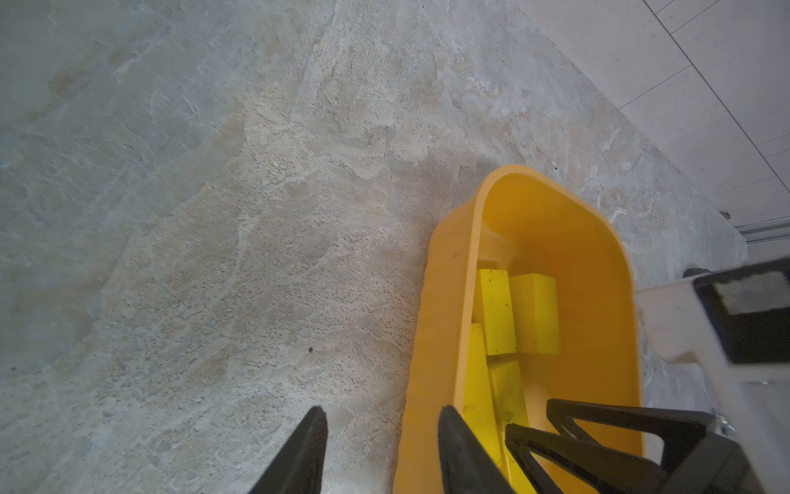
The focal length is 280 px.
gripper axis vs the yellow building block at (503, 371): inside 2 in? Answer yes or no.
No
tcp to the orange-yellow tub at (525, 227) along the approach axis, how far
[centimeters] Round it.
~15 cm
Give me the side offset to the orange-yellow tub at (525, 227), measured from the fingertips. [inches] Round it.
Right by 5 in
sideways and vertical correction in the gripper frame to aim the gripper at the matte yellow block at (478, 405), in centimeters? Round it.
Right by 6 cm, then down by 7 cm
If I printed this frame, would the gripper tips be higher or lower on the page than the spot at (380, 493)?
Higher
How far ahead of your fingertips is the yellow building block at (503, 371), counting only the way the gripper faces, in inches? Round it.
~3 in
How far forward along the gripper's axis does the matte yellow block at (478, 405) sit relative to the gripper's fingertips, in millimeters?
~57 mm
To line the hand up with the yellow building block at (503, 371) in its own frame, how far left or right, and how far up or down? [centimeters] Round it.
Right by 9 cm, then down by 7 cm
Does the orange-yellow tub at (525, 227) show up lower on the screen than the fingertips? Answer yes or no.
No
